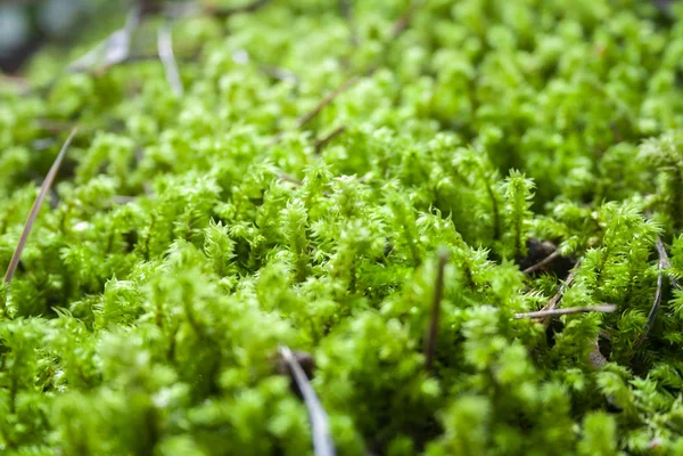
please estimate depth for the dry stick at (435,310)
Approx. 18.3 cm.

